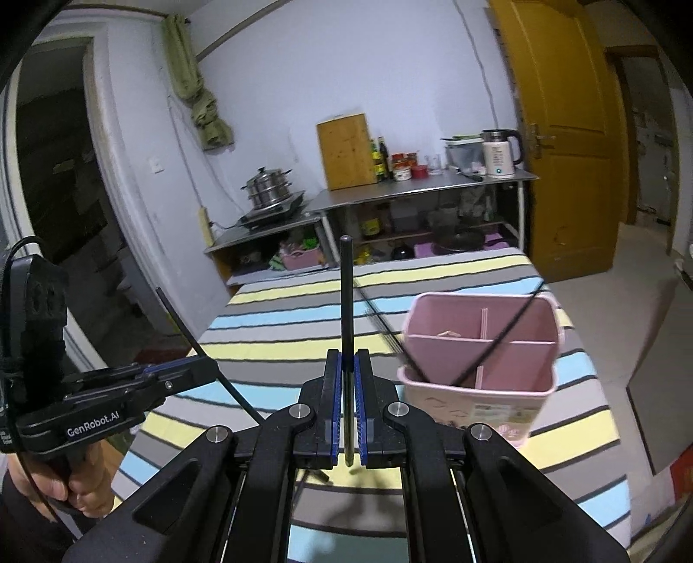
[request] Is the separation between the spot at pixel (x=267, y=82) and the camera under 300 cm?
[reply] yep
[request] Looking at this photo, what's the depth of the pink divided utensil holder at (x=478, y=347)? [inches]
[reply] I'd estimate 8.7 in.
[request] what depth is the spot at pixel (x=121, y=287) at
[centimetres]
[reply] 199.5 cm or so.
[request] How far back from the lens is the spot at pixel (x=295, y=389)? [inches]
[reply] I'd say 15.3 in.
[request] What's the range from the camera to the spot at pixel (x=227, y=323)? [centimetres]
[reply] That's 60.5 cm.
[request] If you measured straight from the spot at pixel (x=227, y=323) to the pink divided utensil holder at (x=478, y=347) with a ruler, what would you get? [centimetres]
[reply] Somewhere around 56.2 cm.
